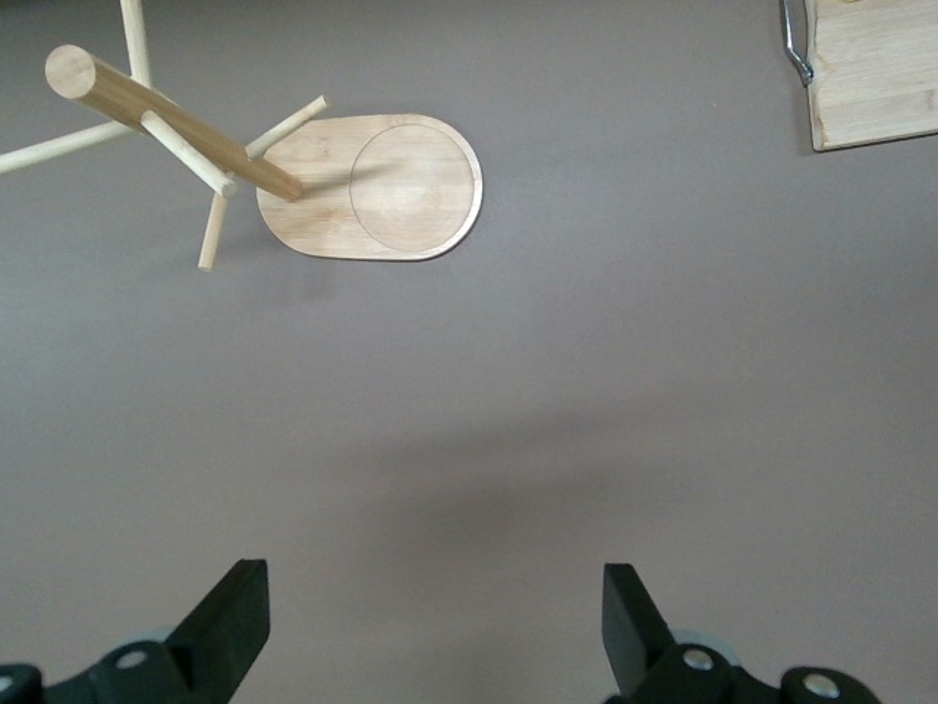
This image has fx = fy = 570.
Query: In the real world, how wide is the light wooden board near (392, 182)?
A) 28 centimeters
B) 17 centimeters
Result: B) 17 centimeters
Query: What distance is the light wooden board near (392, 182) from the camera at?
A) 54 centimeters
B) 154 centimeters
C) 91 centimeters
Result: A) 54 centimeters
